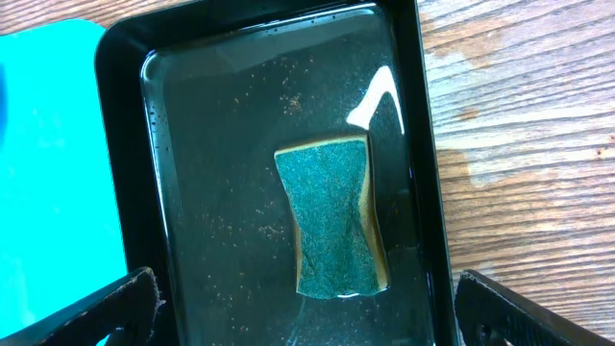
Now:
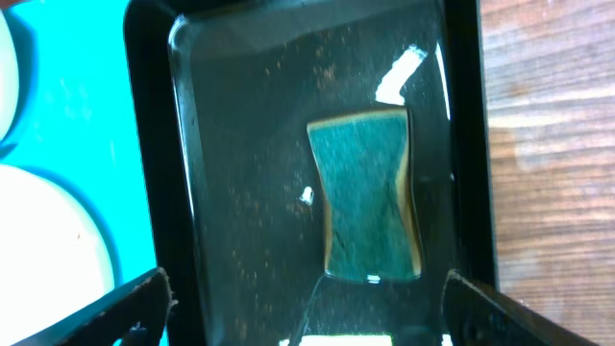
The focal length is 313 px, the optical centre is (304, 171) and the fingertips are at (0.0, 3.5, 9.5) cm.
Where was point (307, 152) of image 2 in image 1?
[276, 177]
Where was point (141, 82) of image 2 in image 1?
[113, 114]
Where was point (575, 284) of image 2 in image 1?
[528, 291]
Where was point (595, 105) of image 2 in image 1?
[534, 127]
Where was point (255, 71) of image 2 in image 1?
[224, 100]
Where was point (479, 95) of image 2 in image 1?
[426, 122]
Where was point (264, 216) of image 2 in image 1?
[238, 239]
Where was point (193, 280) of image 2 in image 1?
[169, 304]
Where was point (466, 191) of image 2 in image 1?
[423, 209]
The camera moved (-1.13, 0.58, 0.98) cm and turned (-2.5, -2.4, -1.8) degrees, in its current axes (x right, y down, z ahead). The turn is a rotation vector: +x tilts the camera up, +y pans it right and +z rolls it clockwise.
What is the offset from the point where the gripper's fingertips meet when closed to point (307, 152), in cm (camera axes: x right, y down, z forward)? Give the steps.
In image 1: (276, 177)
Lens distortion: small
Corrected for the turn = (276, 177) rotated by (2.5, 2.4, 1.8) degrees = (289, 163)
Parallax in x = 289 - 307 = -18 px
Pixels from centre = 289 - 304 = -15 px
Depth = (focal length × move right - pixels from centre × move ahead) / parallax = (313 × (-1.13) - (-15) × 0.98) / (-18) = (-353.69 - (-14.7)) / (-18) = -338.99 / (-18) = 18.8 cm
Right of the camera = (x - centre x) × depth / focal length = (307 - 304) × 18.8 / 313 = 0.2 cm
Down from the camera = (y - centre y) × depth / focal length = (152 - 171) × 18.8 / 313 = -1.1 cm
Offset = (right, down, depth) - fingertips = (0.2, -1.1, 18.8) - (0.0, 3.5, 9.5) = (0.2, -4.6, 9.3) cm
If I closed now, would that point be between the fingertips? no
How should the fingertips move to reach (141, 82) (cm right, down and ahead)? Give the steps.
In image 1: (113, 114)
Lens distortion: small
Corrected for the turn = (113, 114) rotated by (2.5, 2.4, 1.8) degrees = (131, 96)
Parallax in y = 96 - 82 = 14 px
Pixels from centre = 96 - 171 = -75 px
Depth = (focal length × move down - pixels from centre × move ahead) / parallax = (313 × 0.58 - (-75) × 0.98) / 14 = (181.54 - (-73.5)) / 14 = 255.04 / 14 = 18.2 cm
Right of the camera = (x - centre x) × depth / focal length = (141 - 304) × 18.2 / 313 = -9.5 cm
Down from the camera = (y - centre y) × depth / focal length = (82 - 171) × 18.2 / 313 = -5.2 cm
Offset = (right, down, depth) - fingertips = (-9.5, -5.2, 18.2) - (0.0, 3.5, 9.5) = (-9.5, -8.7, 8.7) cm
If I closed now, would that point be between the fingertips? no
